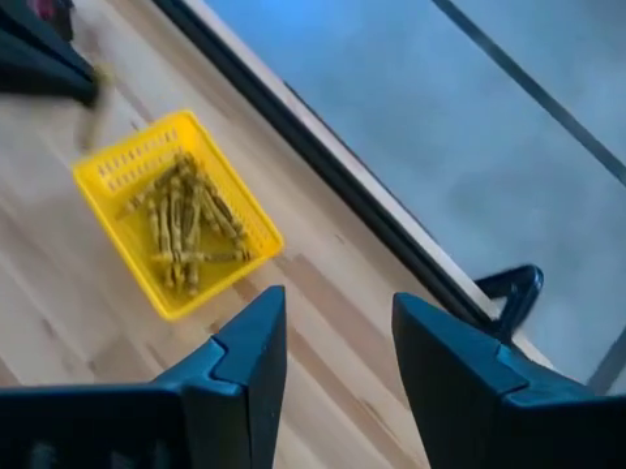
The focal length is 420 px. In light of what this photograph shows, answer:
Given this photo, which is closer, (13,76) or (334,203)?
(13,76)

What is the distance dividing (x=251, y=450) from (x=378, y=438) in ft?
1.17

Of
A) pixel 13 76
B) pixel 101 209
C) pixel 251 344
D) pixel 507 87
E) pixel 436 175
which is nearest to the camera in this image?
pixel 251 344

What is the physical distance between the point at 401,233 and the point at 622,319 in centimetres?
148.9

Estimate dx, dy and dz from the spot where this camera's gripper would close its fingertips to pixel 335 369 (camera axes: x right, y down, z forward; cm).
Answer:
(1.1, 10.6, 28.0)

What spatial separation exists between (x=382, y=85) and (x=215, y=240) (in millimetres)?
1341

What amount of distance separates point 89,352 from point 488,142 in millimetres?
1555

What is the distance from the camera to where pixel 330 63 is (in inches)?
61.07

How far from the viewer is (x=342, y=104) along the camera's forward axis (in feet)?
4.95

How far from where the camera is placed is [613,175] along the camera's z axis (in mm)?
1655

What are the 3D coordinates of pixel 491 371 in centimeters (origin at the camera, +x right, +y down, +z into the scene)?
(2.8, 2.1, 6.6)

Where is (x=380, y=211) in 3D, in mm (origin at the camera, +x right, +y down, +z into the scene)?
(68, -23, 430)

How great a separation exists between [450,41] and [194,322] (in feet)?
5.57

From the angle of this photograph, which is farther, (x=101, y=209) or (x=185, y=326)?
(x=185, y=326)

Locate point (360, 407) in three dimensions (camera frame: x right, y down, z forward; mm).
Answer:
(43, 157, 384)

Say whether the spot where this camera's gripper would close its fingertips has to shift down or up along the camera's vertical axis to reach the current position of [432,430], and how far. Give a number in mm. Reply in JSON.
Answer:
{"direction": "down", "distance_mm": 20}

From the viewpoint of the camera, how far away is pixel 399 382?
397 mm

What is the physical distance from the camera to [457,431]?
0.07 metres

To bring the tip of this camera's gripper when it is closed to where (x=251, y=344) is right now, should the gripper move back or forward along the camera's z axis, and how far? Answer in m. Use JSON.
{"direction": "back", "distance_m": 0.037}

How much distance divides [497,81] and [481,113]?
0.601 ft

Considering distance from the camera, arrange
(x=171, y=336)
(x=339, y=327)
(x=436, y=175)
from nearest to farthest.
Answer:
(x=171, y=336)
(x=339, y=327)
(x=436, y=175)

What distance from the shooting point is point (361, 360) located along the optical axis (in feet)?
1.30

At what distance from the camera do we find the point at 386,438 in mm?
380

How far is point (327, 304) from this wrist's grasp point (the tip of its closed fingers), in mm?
301

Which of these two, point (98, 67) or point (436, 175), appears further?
point (436, 175)

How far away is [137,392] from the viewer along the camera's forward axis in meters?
0.04

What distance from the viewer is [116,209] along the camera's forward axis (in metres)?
0.38
